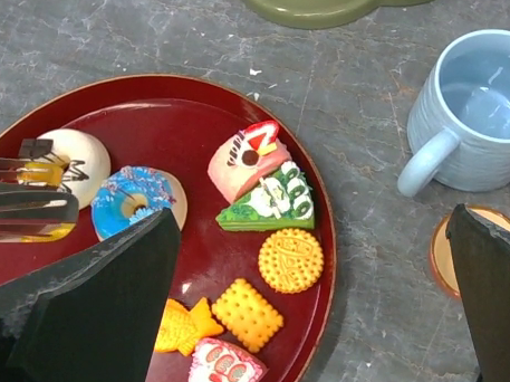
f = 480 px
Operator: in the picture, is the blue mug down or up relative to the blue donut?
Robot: up
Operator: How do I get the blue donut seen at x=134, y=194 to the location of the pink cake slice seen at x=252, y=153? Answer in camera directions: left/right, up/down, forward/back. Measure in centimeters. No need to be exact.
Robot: right: 9; up: 3; back: 2
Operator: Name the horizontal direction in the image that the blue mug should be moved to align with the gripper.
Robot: left
